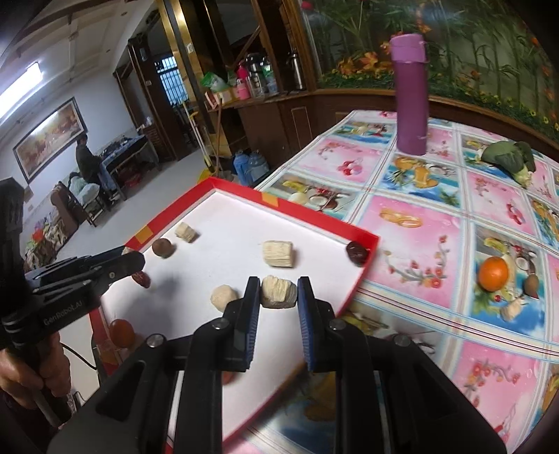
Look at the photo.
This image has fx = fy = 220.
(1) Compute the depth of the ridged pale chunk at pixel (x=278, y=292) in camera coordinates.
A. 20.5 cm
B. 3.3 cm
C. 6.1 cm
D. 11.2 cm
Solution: D
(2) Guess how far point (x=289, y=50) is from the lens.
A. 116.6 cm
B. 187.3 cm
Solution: A
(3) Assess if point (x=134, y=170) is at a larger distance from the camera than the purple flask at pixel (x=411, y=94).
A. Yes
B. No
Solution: A
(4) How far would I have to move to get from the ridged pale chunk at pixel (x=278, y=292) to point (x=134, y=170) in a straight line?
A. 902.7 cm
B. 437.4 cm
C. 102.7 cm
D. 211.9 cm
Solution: B
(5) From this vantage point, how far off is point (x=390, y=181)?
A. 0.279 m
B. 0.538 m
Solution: A
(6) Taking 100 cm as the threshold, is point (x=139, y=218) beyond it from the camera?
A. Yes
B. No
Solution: A
